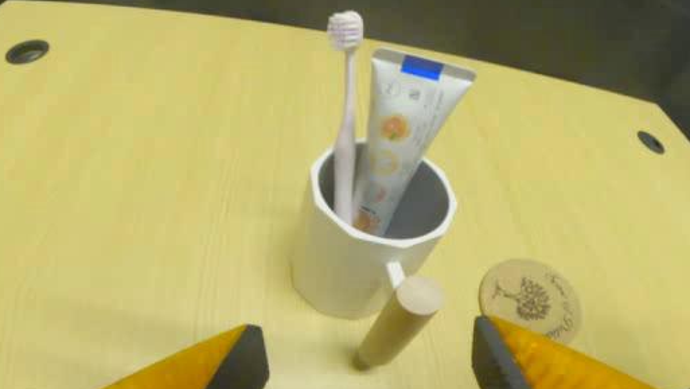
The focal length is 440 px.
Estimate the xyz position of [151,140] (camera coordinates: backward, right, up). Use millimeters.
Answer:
(-343, -168, 48)

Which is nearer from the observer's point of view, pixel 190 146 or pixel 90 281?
pixel 90 281

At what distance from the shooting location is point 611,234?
39.0 centimetres

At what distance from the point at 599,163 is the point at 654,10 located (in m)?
0.318

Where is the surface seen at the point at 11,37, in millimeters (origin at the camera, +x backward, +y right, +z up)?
(-405, -449, 211)

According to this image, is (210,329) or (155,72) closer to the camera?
(210,329)

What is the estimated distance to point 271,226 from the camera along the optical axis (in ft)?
1.030

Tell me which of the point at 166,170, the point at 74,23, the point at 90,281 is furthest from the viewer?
the point at 74,23

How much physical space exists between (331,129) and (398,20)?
0.250m

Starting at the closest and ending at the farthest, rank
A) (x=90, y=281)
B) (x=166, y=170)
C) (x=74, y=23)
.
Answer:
(x=90, y=281)
(x=166, y=170)
(x=74, y=23)

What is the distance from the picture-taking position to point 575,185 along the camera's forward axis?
435mm

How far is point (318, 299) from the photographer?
26.8 cm

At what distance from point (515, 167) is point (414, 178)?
0.720 ft

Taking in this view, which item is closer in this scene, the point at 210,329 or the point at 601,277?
the point at 210,329

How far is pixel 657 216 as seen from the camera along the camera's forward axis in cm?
43.1

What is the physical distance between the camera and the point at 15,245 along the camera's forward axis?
0.239m

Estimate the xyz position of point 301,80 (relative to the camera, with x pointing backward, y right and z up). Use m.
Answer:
(-0.458, -0.049, 0.142)

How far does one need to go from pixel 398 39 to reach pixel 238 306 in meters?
0.463

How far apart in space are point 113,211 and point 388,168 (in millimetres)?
204

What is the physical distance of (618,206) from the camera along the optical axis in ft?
1.398

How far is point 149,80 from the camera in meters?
0.400

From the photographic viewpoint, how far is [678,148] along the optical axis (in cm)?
56.9

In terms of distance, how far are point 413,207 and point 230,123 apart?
205mm
